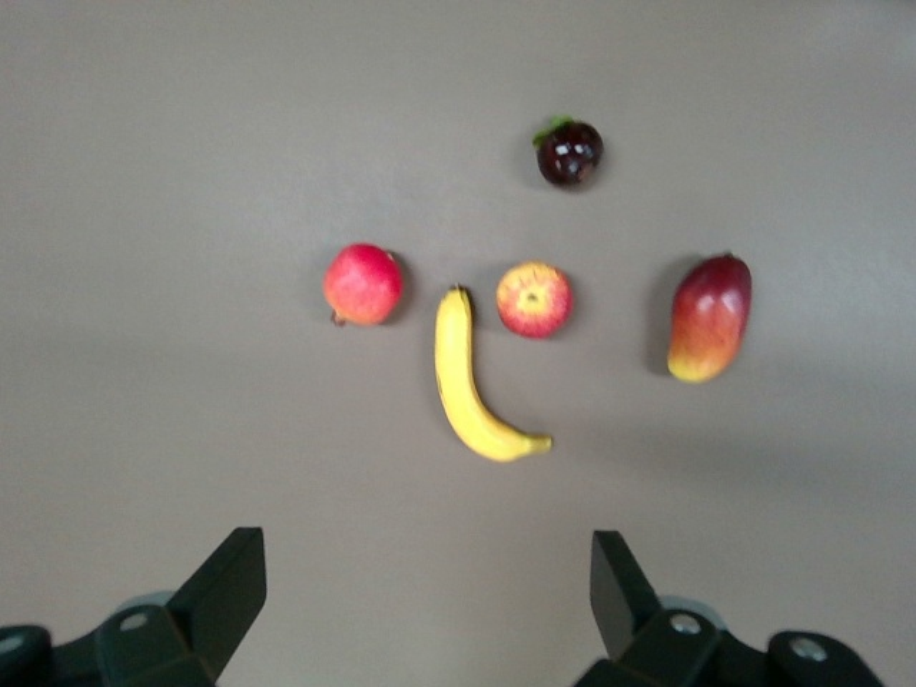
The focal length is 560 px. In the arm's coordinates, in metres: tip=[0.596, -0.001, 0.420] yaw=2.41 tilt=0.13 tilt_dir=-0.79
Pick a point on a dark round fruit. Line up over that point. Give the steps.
Dark round fruit: pixel (568, 153)
Going straight down, the gripper lands at: (507, 376)
Gap right in the picture ≈ 0.061 m
Gap up in the picture ≈ 0.211 m
Picture right, in the arm's axes = (cos(yaw), sin(yaw)) = (cos(2.41), sin(2.41)) = (-0.744, 0.668)
Picture up, in the arm's axes = (-sin(yaw), cos(yaw)) = (-0.668, -0.744)
Move = gap right · picture right + gap up · picture up = 0.061 · (-0.744, 0.668) + 0.211 · (-0.668, -0.744) = (-0.186, -0.116) m
Target = tip + move = (0.596, -0.001) + (-0.186, -0.116) = (0.410, -0.117) m
Length of the move = √((-0.186)² + (-0.116)²) = 0.219 m
Already lined up (within 0.02 m)? 0.219 ≥ 0.02, so no
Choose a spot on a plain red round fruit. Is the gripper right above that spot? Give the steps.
Plain red round fruit: pixel (364, 282)
Going straight down, the gripper lands at: (507, 376)
Gap right in the picture ≈ -0.129 m
Gap up in the picture ≈ 0.098 m
Picture right, in the arm's axes = (cos(yaw), sin(yaw)) = (cos(2.41), sin(2.41)) = (-0.744, 0.668)
Picture up, in the arm's axes = (-sin(yaw), cos(yaw)) = (-0.668, -0.744)
Move = gap right · picture right + gap up · picture up = -0.129 · (-0.744, 0.668) + 0.098 · (-0.668, -0.744) = (0.031, -0.159) m
Target = tip + move = (0.596, -0.001) + (0.031, -0.159) = (0.627, -0.160) m
Length of the move = √(0.031² + (-0.159)²) = 0.162 m
Lined up (within 0.02 m)? 0.162 ≥ 0.02, so no
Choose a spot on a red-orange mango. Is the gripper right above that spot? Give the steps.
Red-orange mango: pixel (710, 317)
Going straight down, the gripper lands at: (507, 376)
Gap right in the picture ≈ 0.186 m
Gap up in the picture ≈ 0.062 m
Picture right, in the arm's axes = (cos(yaw), sin(yaw)) = (cos(2.41), sin(2.41)) = (-0.744, 0.668)
Picture up, in the arm's axes = (-sin(yaw), cos(yaw)) = (-0.668, -0.744)
Move = gap right · picture right + gap up · picture up = 0.186 · (-0.744, 0.668) + 0.062 · (-0.668, -0.744) = (-0.180, 0.078) m
Target = tip + move = (0.596, -0.001) + (-0.180, 0.078) = (0.416, 0.077) m
Length of the move = √((-0.180)² + 0.078²) = 0.196 m
Lined up (within 0.02 m)? 0.196 ≥ 0.02, so no
